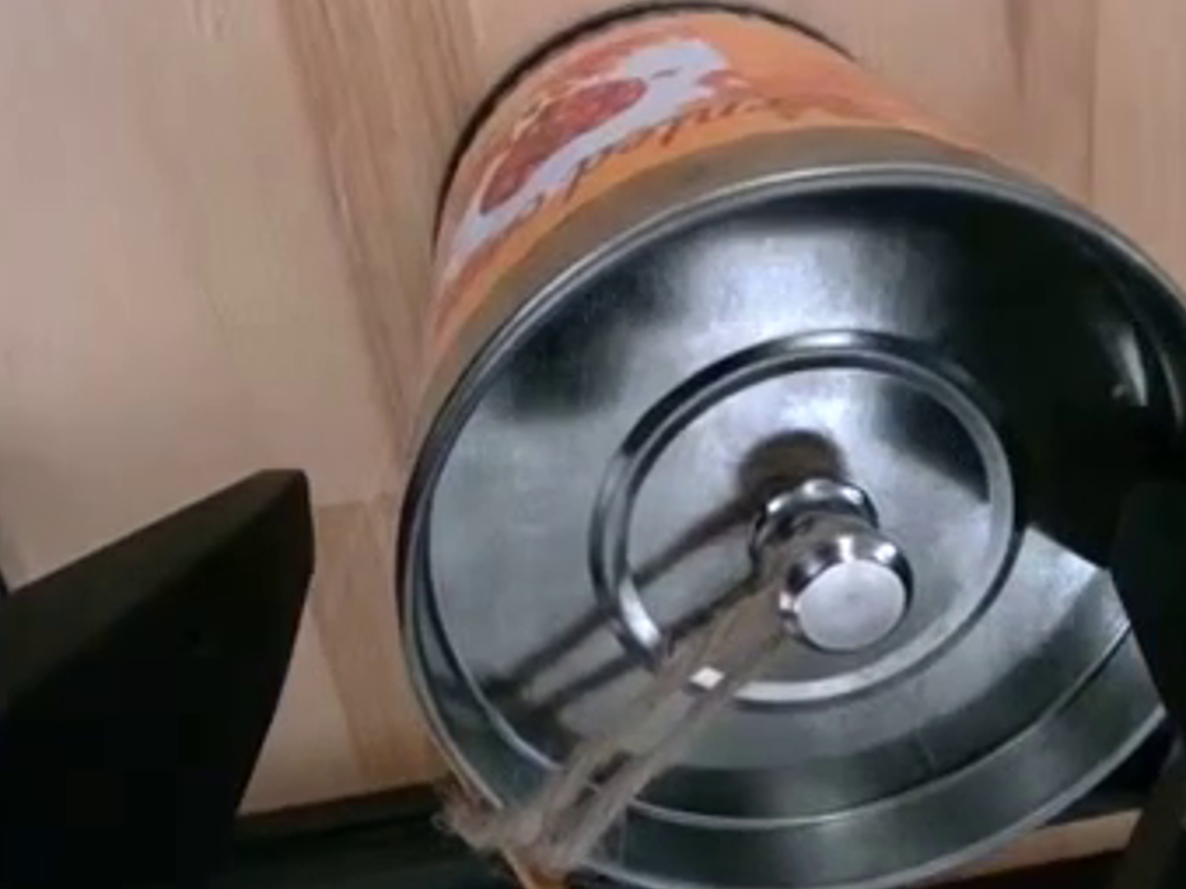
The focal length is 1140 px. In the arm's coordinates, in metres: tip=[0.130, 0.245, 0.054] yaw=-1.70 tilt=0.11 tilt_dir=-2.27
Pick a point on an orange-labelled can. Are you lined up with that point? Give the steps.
Orange-labelled can: at (802, 463)
Going straight down, the gripper lands at: (731, 522)
Gap right in the image ≈ 0.006 m
Gap up in the image ≈ 0.009 m
Image right, in the arm's axes = (cos(yaw), sin(yaw)) = (cos(-1.70), sin(-1.70)) = (-0.129, -0.992)
Image up, in the arm's axes = (-sin(yaw), cos(yaw)) = (0.992, -0.129)
Move = gap right × image right + gap up × image up = 0.006 × (-0.129, -0.992) + 0.009 × (0.992, -0.129) = (0.008, -0.007) m
Goal = tip + move = (0.130, 0.245) + (0.008, -0.007) = (0.138, 0.238) m
Length of the move = √(0.008² + (-0.007)²) = 0.011 m
Lined up (within 0.02 m)? 0.011 < 0.02, so yes
